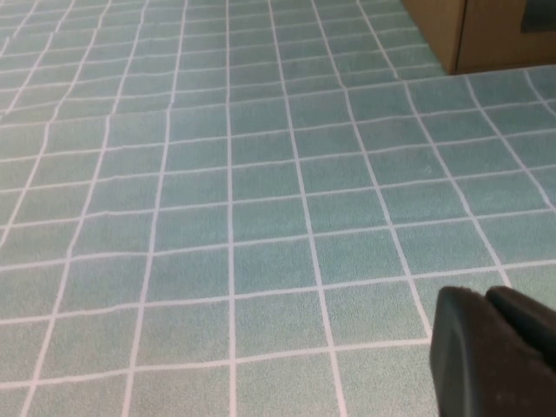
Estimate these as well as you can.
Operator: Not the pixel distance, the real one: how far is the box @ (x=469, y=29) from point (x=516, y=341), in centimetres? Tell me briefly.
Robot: Close to 38.0 cm.
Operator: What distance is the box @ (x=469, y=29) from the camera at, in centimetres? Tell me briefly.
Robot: 41.3 cm, roughly.
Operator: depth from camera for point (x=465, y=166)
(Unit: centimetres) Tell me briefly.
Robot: It's about 34.8 cm away.
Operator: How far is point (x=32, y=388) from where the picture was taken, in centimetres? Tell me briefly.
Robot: I'd say 24.7 cm.
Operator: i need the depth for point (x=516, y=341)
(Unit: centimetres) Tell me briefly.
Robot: 9.0 cm, roughly.
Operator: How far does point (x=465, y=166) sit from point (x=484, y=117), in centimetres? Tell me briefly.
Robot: About 6.4 cm, straight-line.
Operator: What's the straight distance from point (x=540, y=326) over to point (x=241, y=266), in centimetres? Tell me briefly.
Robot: About 21.2 cm, straight-line.
